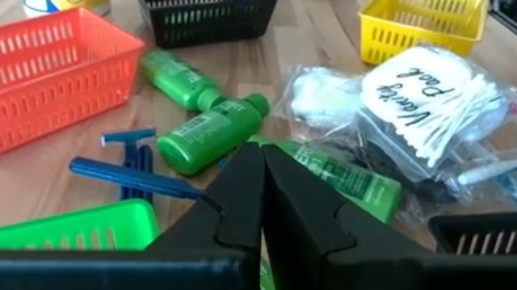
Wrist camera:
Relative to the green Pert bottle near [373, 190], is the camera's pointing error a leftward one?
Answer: yes
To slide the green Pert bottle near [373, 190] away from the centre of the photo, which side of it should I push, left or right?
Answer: left
